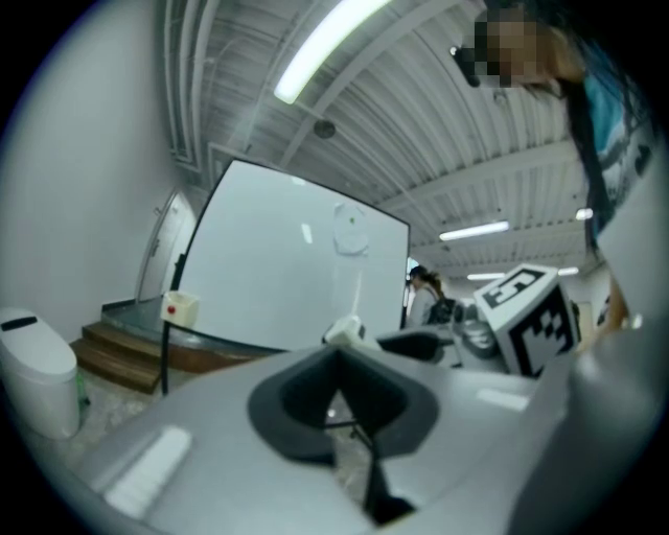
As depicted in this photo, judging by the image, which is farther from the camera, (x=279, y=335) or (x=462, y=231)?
(x=462, y=231)

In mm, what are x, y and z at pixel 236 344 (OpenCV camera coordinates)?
(-427, 333, 574)

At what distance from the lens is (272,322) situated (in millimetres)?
646

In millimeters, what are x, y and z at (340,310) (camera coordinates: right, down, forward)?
(20, 218, 768)

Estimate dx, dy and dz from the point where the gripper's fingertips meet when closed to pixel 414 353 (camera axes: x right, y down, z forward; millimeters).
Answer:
(83, 47, 49)

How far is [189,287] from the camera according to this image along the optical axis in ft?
1.76

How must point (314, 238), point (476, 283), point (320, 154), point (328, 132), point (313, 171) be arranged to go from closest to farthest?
point (314, 238) < point (328, 132) < point (320, 154) < point (313, 171) < point (476, 283)

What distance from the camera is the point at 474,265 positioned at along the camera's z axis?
3.48 meters

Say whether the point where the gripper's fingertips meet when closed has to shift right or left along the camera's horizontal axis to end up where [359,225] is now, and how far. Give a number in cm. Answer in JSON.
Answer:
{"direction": "right", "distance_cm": 12.3}

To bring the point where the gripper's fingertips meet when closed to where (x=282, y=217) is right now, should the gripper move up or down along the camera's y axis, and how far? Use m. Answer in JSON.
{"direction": "up", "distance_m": 0.295}

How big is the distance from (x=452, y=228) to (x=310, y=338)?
10.576ft

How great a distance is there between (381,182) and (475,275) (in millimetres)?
3659

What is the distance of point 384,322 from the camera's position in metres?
0.85

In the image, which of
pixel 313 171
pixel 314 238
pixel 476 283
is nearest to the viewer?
pixel 314 238

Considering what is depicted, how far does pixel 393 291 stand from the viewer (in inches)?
35.72

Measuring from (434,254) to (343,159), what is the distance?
3.27 m

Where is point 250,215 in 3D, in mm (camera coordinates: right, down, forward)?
(-406, -244, 675)

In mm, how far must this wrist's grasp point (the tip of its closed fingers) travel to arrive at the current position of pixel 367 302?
751

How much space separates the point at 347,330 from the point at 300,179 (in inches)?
34.63

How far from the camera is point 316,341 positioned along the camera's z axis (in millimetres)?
700

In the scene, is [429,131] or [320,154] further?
[320,154]

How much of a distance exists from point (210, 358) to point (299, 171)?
104.57 inches

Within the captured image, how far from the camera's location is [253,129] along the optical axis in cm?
142.9

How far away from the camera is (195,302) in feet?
1.68

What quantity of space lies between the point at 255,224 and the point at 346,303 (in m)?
0.59

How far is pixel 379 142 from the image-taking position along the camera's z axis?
4.938ft

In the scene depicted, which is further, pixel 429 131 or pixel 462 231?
pixel 462 231
